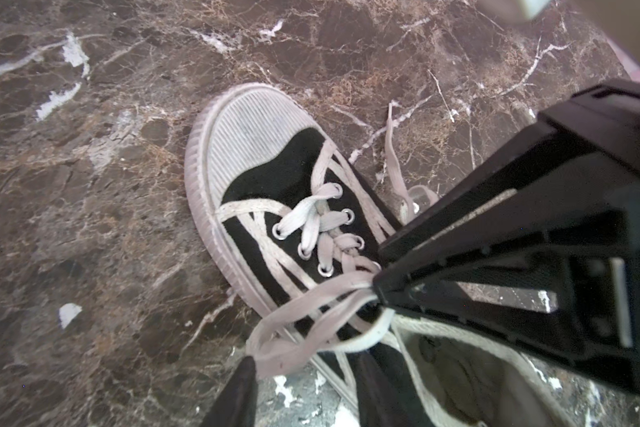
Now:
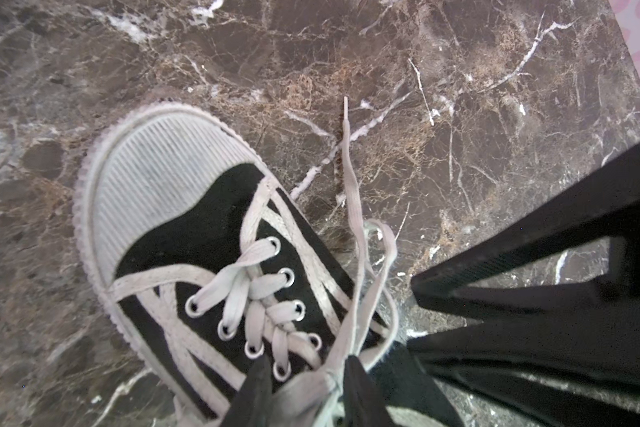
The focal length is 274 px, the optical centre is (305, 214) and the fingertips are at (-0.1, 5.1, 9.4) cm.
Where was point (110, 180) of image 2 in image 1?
[219, 132]
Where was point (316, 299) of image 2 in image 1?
[373, 235]
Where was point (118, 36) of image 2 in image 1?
[208, 48]
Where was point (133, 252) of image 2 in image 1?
[233, 186]
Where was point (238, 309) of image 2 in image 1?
[312, 236]
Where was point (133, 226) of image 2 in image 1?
[235, 166]
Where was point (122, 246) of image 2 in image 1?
[227, 179]
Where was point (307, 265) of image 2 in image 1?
[364, 207]
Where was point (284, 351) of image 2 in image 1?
[352, 266]
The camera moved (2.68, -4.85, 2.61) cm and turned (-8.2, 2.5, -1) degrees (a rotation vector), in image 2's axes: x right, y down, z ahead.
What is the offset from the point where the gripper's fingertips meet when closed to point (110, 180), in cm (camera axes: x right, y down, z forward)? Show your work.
In image 1: (219, 132)
Lens distortion: small
With the camera's turn undone = (219, 132) rotated by (8.2, -2.5, 1) degrees = (202, 84)
Disparity in y = 84 − 180 = -96 px
Pixels from centre = 84 − 214 = -130 px
Depth = (focal length × move down − pixels from centre × move ahead) ÷ disparity = (274 × (-4.85) − (-130) × 2.61) ÷ (-96) = (-1328.9 − (-339.3)) ÷ (-96) = -989.6 ÷ (-96) = 10.3 cm
Right of the camera = (x − centre x) × depth ÷ focal length = (110 − 305) × 10.3 ÷ 274 = -7.3 cm
Down from the camera = (y − centre y) × depth ÷ focal length = (180 − 214) × 10.3 ÷ 274 = -1.3 cm
Offset = (right, down, depth) − fingertips = (-7.3, -1.3, 10.3) − (-0.1, 5.1, 9.4) = (-7.2, -6.4, 0.9) cm
Is that point where the fingertips would close? no
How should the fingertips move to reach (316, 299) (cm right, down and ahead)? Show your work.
In image 1: (373, 235)
Lens distortion: small
With the camera's turn undone = (373, 235) rotated by (8.2, -2.5, 1) degrees = (360, 197)
Disparity in y = 197 − 299 = -102 px
Pixels from centre = 197 − 214 = -17 px
Depth = (focal length × move down − pixels from centre × move ahead) ÷ disparity = (274 × (-4.85) − (-17) × 2.61) ÷ (-102) = (-1328.9 − (-44.37)) ÷ (-102) = -1284.53 ÷ (-102) = 12.6 cm
Right of the camera ≈ 0.5 cm
Down from the camera ≈ 3.7 cm
Offset = (right, down, depth) − fingertips = (0.5, 3.7, 12.6) − (-0.1, 5.1, 9.4) = (0.6, -1.4, 3.2) cm
Is that point where the fingertips would close? no
